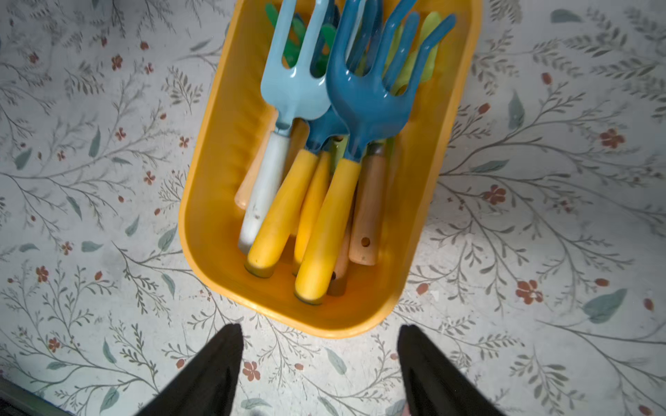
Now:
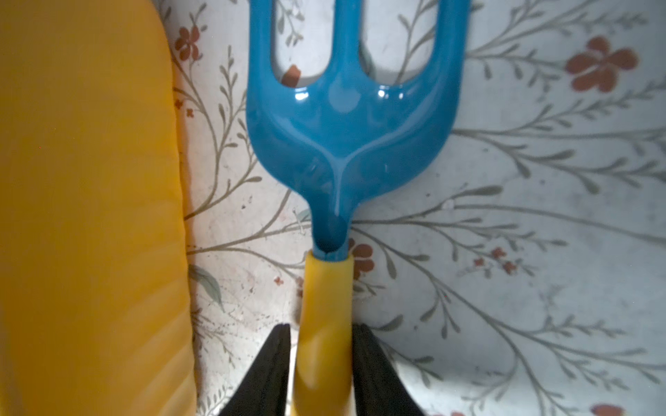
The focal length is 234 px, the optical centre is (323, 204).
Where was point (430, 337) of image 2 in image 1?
[526, 239]
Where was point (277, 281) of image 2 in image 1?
[448, 200]
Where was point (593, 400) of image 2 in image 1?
[596, 276]
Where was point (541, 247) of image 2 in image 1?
[582, 203]
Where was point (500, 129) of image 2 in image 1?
[572, 152]
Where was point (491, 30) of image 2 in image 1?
[574, 116]
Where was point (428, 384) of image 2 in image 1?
[520, 264]
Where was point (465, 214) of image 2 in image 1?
[552, 183]
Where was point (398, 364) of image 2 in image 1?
[506, 252]
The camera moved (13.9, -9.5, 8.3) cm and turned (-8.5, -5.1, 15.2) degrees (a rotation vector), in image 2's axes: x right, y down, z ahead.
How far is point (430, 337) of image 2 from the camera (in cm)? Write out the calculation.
In image 1: (526, 239)
Lens distortion: small, but non-square pixels can throw off triangulation
Estimated depth ~ 9.1 cm
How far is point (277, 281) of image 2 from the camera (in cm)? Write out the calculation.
In image 1: (448, 200)
Lens distortion: small
Corrected for the turn = (448, 200) rotated by (8.5, 5.1, -15.2) degrees = (469, 126)
Shift in x = 469 - 277 = 192 px
Pixels from centre = 469 - 323 = 146 px
Depth = (focal length * move right - pixels from centre * move ahead) / shift = (234 * 13.9 - 146 * 8.3) / 192 = (3252.6 - 1211.8) / 192 = 2040.8 / 192 = 10.6 cm
